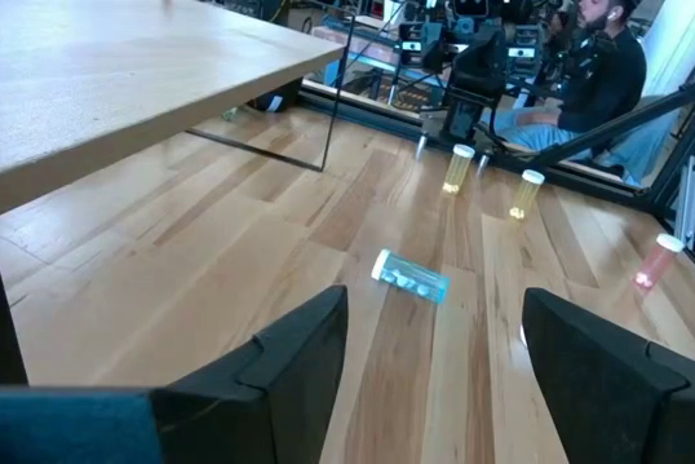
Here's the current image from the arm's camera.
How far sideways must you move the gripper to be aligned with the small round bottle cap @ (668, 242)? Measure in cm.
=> Approximately 27.7 centimeters to the right.
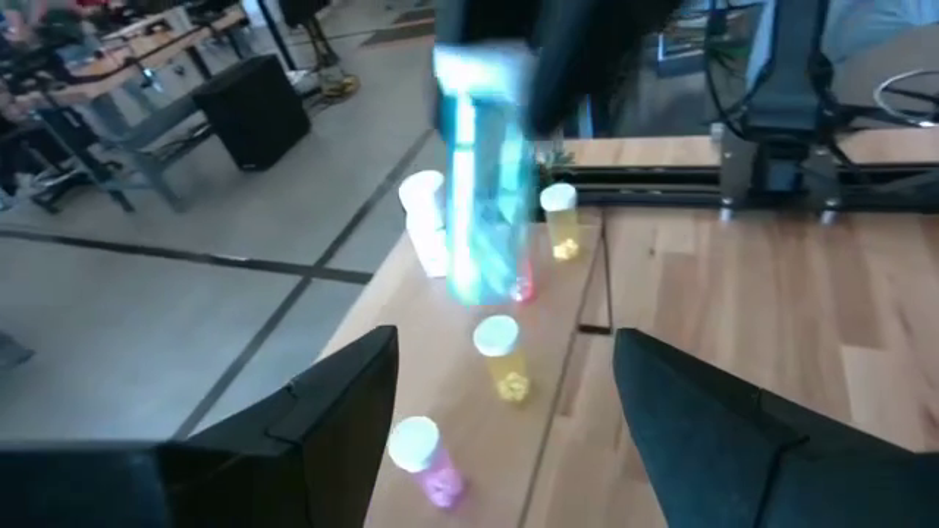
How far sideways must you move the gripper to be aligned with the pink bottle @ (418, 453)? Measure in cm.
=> Approximately 3.7 centimeters to the left.
